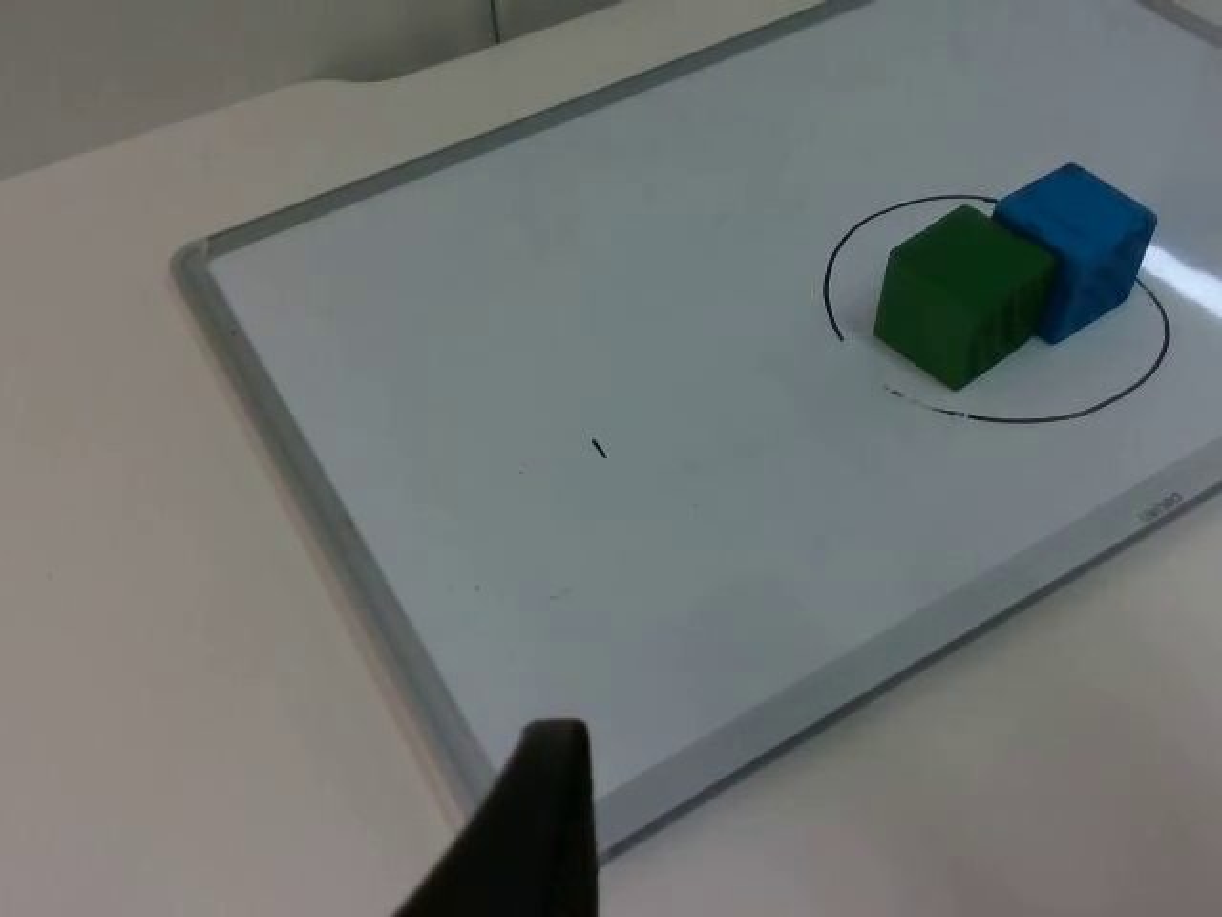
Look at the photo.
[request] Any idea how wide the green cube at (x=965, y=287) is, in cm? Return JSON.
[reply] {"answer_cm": 7.2}
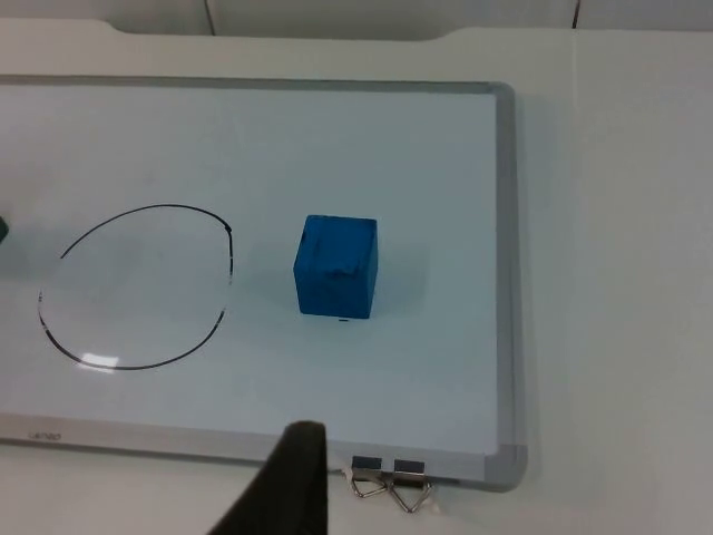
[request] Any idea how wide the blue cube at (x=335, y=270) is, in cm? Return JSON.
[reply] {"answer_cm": 5.6}
